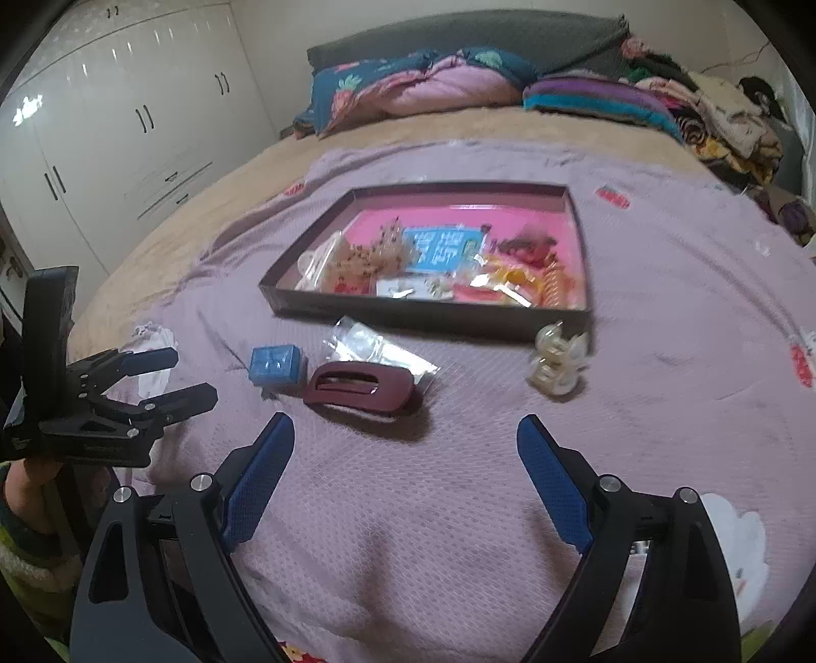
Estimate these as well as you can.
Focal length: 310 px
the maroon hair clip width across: 3.2 centimetres
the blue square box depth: 23.4 centimetres
